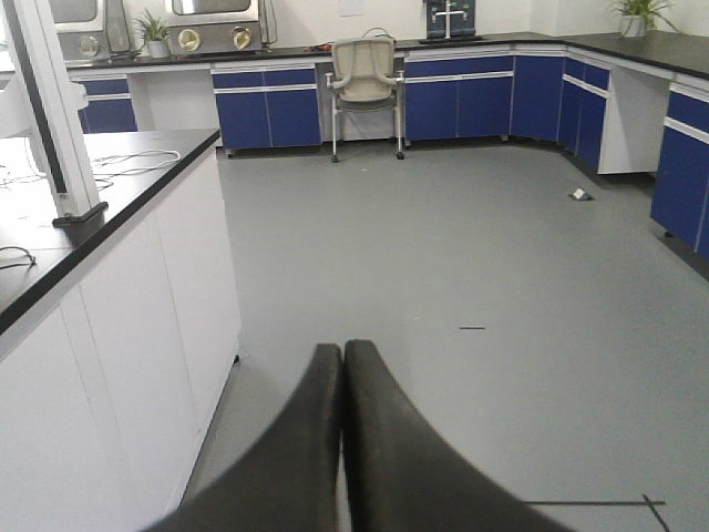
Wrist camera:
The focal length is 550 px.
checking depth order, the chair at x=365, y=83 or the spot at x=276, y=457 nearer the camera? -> The spot at x=276, y=457.
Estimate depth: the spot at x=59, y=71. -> Around 0.89 m.
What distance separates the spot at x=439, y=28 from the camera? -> Around 4.29 m.
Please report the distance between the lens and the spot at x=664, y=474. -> Around 1.32 m.
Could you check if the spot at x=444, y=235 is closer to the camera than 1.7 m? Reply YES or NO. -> NO.
